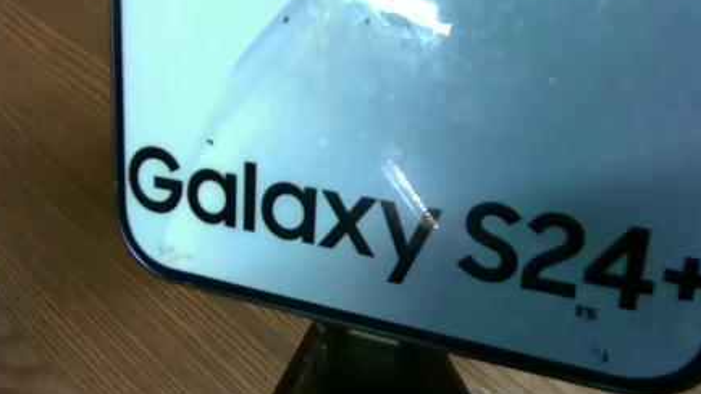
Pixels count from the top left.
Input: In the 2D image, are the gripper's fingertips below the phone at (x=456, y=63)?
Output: yes
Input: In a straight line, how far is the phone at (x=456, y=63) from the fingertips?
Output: 5.8 cm
